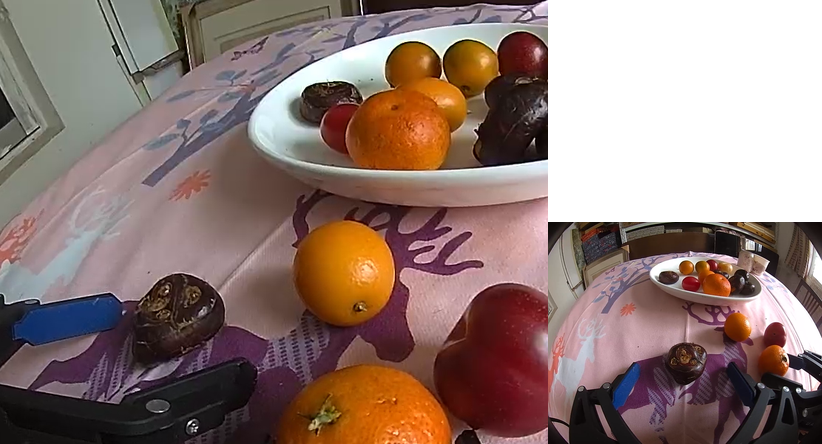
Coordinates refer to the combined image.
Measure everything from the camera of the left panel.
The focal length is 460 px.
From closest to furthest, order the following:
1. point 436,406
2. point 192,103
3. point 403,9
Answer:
point 436,406 → point 192,103 → point 403,9

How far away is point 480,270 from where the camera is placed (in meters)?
0.159

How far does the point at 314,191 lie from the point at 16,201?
3.950ft

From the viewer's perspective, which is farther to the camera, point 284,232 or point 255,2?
point 255,2

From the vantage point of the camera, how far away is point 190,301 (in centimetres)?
18.1

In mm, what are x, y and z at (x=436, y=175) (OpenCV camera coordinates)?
(56, -18, 154)

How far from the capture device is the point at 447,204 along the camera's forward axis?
17.2 centimetres

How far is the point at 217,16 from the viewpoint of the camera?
4.536ft

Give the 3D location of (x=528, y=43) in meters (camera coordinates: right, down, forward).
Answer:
(0.152, -0.125, 0.246)

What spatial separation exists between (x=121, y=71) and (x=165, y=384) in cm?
147.0

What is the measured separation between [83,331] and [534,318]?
0.203 m

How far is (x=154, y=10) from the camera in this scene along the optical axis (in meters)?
1.436

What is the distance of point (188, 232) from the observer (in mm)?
265

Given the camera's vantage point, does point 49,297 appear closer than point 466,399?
No

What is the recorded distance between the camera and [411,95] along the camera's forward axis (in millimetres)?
192

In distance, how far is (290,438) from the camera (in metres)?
0.097

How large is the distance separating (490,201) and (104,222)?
27.2cm
